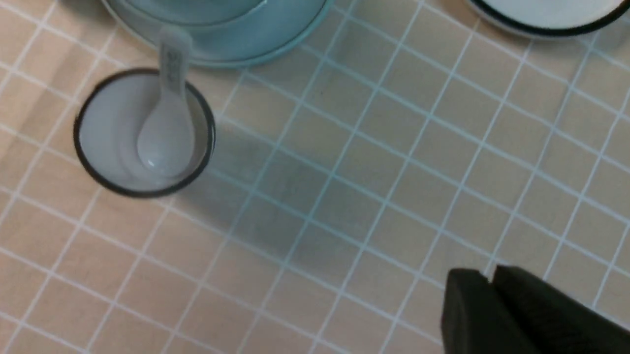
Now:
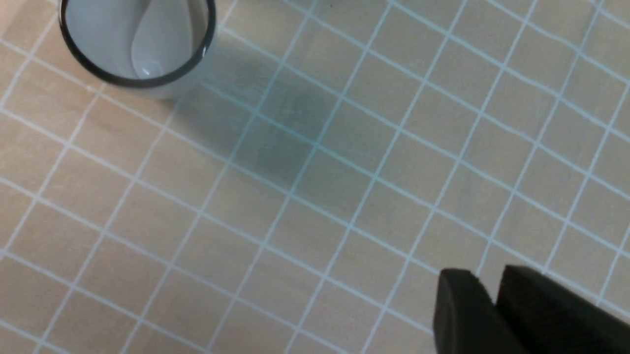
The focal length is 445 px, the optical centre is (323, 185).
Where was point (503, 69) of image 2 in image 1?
[481, 145]
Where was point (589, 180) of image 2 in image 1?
[563, 245]
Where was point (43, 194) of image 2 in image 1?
[57, 270]
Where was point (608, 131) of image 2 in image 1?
[581, 199]
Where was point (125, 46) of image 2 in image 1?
[133, 139]
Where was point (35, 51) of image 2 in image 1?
[48, 142]
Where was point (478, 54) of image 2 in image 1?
[458, 131]
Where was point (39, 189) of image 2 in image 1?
[53, 265]
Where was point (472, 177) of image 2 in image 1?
[452, 246]
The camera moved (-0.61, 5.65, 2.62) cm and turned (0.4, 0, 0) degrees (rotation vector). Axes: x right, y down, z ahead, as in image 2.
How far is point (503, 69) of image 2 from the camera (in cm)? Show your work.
Same point in image 1: (481, 145)
Lens distortion: small
Without the rotation = (481, 145) rotated by (-0.4, 0, 0) degrees = (481, 148)
Shift in y = 148 - 69 = 79 px
Pixels from centre = 148 - 185 = -37 px
Depth = (focal length * move down - pixels from centre * move ahead) / shift = (445 * 5.65 - (-37) * 2.62) / 79 = (2514.25 - (-96.94)) / 79 = 2611.19 / 79 = 33.1 cm
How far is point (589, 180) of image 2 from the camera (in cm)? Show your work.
Same point in image 1: (563, 245)
Lens distortion: small
Without the rotation = (563, 245) rotated by (-0.4, 0, 0) degrees = (563, 248)
Shift in y = 248 - 180 = 68 px
Pixels from centre = 248 - 185 = 63 px
Depth = (focal length * move down - pixels from centre * move ahead) / shift = (445 * 5.65 - 63 * 2.62) / 68 = (2514.25 - 165.06) / 68 = 2349.19 / 68 = 34.5 cm
